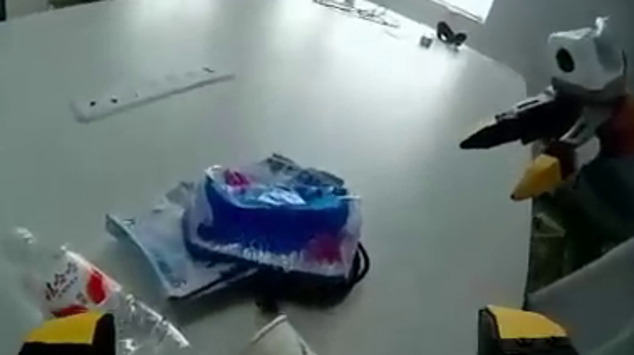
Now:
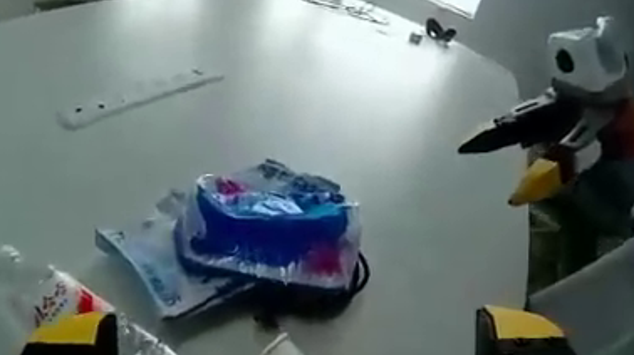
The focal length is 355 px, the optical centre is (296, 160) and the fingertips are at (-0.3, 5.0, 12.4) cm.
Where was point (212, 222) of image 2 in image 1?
[219, 211]
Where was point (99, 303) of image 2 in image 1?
[108, 282]
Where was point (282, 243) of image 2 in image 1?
[286, 232]
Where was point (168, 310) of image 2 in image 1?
[174, 291]
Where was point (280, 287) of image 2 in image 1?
[282, 274]
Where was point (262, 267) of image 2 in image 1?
[265, 254]
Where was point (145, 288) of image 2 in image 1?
[152, 270]
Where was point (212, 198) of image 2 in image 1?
[220, 188]
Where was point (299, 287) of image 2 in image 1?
[300, 274]
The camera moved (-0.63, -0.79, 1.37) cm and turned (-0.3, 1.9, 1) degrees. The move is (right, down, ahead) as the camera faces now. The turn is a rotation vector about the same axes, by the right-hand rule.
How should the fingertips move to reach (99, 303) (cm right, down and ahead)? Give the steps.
Same point in image 1: (108, 282)
Lens distortion: too large to triangulate
Estimated depth ~ 18.6 cm
Right of the camera ~ -12.5 cm
Down from the camera ~ 9.1 cm
Offset = (right, down, depth) - fingertips = (-12.5, 9.1, 18.6) - (-0.3, 5.0, 12.4) = (-12.2, 4.1, 6.2) cm
Between the fingers? no
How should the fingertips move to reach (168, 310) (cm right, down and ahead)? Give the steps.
Same point in image 1: (174, 291)
Lens distortion: too large to triangulate
Estimated depth ~ 21.4 cm
Right of the camera ~ -8.7 cm
Down from the camera ~ 10.2 cm
Offset = (right, down, depth) - fingertips = (-8.7, 10.2, 21.4) - (-0.3, 5.0, 12.4) = (-8.4, 5.2, 9.0) cm
Between the fingers? no
